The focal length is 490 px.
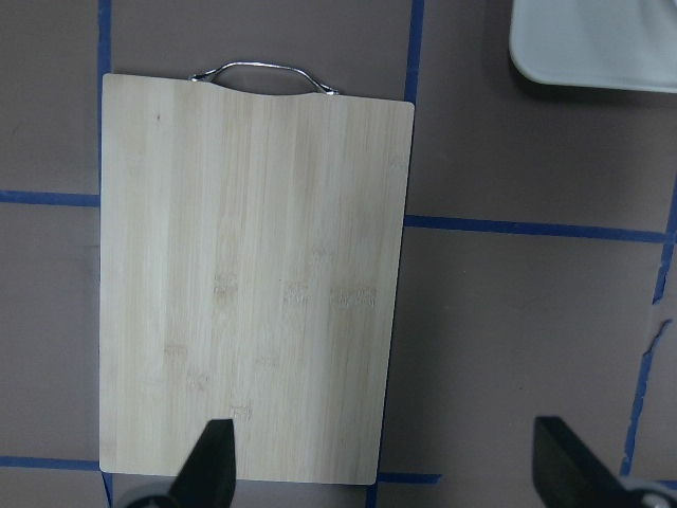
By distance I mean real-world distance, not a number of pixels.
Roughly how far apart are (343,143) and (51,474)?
38.8cm

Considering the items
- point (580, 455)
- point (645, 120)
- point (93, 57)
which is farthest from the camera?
point (645, 120)

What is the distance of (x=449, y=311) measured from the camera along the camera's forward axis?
0.425 meters

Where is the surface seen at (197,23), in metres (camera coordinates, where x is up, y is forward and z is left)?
(0.179, 0.378, 0.111)

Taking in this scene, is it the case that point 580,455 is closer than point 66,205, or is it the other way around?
point 580,455

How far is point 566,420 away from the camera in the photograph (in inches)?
17.60

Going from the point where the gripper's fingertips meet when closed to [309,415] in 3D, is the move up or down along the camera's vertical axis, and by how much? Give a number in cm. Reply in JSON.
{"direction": "down", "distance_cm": 8.1}

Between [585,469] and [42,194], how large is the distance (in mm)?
420

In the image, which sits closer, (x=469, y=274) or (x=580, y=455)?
(x=580, y=455)

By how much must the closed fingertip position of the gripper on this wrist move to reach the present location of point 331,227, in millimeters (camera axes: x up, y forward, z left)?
(81, 240, 20)

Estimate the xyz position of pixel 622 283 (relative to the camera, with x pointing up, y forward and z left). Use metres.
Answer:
(-0.023, 0.424, -0.243)

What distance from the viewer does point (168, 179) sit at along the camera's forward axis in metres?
0.389

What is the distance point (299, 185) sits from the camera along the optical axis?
0.394 m

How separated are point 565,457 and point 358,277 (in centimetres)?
28.9

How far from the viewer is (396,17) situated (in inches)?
15.14

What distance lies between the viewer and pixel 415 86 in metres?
0.394

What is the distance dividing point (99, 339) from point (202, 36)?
0.259m

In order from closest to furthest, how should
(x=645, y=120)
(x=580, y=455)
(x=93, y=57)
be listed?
(x=580, y=455) → (x=93, y=57) → (x=645, y=120)

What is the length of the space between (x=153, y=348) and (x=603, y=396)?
15.69 inches

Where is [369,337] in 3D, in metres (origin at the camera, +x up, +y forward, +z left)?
(-0.069, 0.418, -0.024)

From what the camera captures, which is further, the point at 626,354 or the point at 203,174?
the point at 626,354

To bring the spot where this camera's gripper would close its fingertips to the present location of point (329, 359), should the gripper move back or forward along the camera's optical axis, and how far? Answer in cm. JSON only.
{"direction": "forward", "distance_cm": 25.9}

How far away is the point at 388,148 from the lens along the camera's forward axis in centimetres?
39.3

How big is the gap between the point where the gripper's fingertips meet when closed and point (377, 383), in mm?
271

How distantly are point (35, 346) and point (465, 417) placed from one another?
14.93 inches

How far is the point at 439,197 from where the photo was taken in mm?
410

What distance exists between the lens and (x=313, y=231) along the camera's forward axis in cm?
40.0
